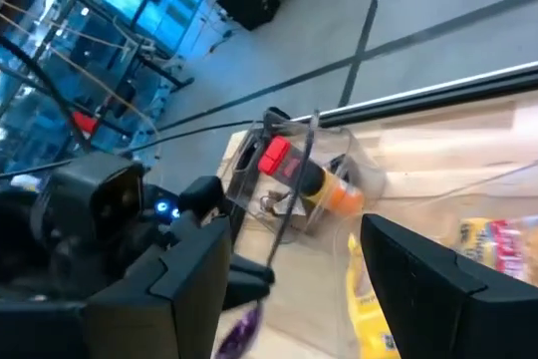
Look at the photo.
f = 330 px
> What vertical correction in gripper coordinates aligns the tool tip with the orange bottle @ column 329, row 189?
105 mm down
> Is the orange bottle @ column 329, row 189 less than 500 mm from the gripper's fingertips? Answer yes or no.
Yes
